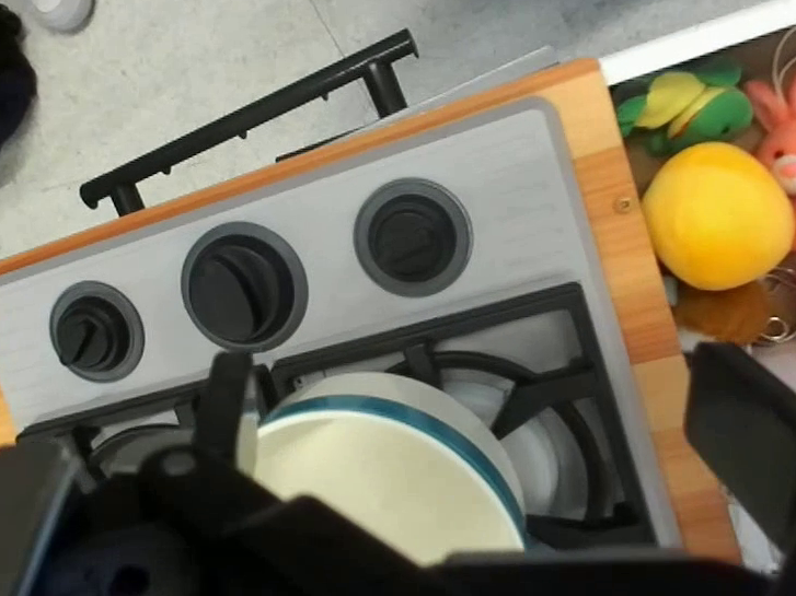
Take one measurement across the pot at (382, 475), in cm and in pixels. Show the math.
Physical size ≈ 8.9 cm
Edge pixels: (281, 405), (524, 522)
Size in the image = √((524 - 281)² + (522 - 405)²) = 270 px
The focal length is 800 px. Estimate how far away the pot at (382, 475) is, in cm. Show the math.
Depth = focal length · physical size / size in the image = 800 · 8.9 / 270 = 26.4 cm
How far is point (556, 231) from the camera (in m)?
0.31
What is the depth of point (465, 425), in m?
0.28
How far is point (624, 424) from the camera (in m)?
0.32
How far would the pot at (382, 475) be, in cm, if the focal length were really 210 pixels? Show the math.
Depth = focal length · physical size / size in the image = 210 · 8.9 / 270 = 6.9 cm
